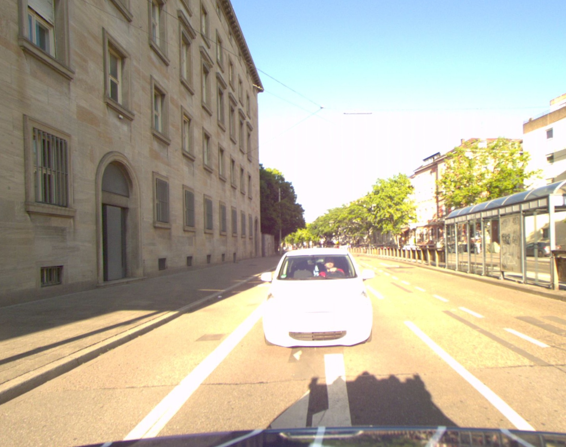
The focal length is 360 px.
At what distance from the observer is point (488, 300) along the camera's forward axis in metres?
8.94

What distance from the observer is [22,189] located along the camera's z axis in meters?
9.69

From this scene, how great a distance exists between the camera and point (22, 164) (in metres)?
9.74

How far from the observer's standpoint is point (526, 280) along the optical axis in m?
12.0

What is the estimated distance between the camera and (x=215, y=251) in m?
24.8

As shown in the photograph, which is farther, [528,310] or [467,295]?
[467,295]

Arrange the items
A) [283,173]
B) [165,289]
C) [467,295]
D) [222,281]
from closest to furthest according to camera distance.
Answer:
[467,295] → [165,289] → [222,281] → [283,173]

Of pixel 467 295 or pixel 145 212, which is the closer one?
pixel 467 295

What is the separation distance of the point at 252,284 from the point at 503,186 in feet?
130

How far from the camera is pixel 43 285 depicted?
10.4 meters

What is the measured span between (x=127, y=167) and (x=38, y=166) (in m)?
4.33

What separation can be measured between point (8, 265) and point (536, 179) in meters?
44.4

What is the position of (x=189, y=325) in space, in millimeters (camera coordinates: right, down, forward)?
(-2030, 2285, 8055)

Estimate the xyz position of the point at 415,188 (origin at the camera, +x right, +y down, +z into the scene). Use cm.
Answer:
(2522, -657, 6528)

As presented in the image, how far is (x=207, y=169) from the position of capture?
2344 centimetres

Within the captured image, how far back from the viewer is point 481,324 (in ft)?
21.0

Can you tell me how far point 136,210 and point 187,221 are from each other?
16.4ft

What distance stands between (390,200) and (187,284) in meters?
53.0

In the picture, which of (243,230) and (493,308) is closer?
(493,308)

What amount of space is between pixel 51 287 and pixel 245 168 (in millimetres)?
25179

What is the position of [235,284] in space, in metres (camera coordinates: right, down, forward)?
(-1.93, 2.61, 15.24)

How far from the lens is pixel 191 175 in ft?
69.1

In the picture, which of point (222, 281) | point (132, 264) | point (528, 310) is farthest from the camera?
point (222, 281)
